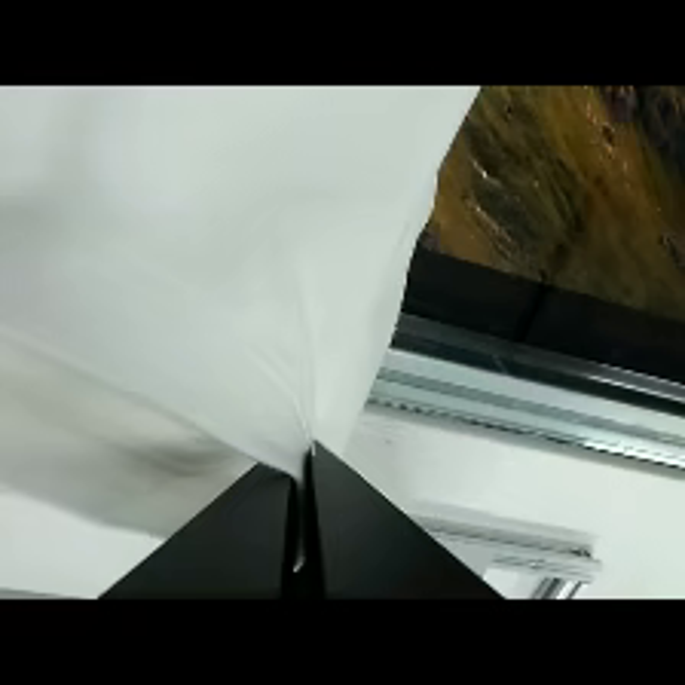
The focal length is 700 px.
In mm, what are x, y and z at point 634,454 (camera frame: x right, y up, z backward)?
(231, -51, -481)

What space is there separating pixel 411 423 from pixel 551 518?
0.140 metres

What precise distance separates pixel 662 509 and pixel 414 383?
22.3 cm

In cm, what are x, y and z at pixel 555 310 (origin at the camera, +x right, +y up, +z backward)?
(15.5, 4.2, -42.1)

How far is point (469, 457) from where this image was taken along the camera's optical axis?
470 millimetres

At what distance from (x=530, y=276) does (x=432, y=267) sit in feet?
0.197

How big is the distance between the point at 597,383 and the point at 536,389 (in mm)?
40

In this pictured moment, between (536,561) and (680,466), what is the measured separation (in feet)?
0.394

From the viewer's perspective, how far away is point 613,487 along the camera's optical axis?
0.494 metres

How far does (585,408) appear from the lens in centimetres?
45.7

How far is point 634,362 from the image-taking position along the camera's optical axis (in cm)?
44.4

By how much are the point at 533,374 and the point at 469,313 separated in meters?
0.064

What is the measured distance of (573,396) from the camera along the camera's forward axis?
0.452 m

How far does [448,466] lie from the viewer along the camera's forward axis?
0.472 metres

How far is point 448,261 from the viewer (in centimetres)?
40.0

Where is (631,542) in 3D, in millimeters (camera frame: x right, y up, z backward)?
(249, -122, -524)

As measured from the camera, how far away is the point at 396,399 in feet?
1.451

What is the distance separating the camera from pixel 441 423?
0.454 metres
